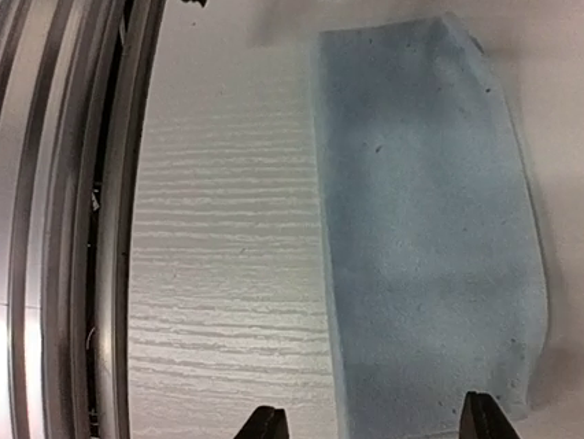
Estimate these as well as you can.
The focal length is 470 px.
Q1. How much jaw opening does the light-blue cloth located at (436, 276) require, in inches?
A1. 2.8 inches

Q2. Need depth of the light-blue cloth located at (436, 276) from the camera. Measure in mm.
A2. 148 millimetres

